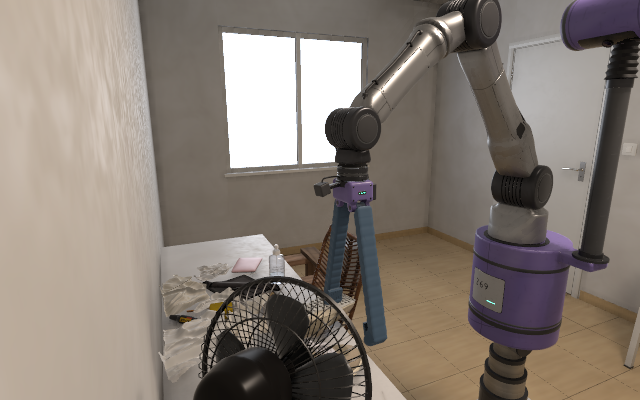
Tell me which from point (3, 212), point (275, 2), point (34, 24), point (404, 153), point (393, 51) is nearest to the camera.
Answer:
point (3, 212)

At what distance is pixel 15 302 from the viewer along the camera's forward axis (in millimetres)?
152

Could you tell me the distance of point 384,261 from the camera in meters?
3.722

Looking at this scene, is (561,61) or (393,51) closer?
(561,61)

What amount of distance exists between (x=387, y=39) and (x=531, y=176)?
3.175 meters

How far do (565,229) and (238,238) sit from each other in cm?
261.9

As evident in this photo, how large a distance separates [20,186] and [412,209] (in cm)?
446.3

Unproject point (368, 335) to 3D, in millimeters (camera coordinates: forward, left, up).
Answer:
(736, -96, -269)

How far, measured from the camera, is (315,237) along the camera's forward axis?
13.169ft

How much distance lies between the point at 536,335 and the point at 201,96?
3.034 metres

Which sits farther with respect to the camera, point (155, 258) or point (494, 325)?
point (155, 258)

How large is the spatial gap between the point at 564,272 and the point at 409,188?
10.660 ft

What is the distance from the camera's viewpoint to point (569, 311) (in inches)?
108.97

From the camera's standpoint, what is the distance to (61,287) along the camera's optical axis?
0.215 m

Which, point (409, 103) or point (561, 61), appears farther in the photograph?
point (409, 103)

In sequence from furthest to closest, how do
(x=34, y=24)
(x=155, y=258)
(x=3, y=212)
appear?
(x=155, y=258)
(x=34, y=24)
(x=3, y=212)

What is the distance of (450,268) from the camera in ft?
11.630

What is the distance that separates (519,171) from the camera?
3.631 ft

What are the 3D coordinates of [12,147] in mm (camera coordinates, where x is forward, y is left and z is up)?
(165, 137, 23)

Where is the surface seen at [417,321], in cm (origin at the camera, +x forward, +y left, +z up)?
(264.8, -69.6, -86.8)

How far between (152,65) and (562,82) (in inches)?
130.16

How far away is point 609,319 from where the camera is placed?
265.8 centimetres

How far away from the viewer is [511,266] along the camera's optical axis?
1.158m
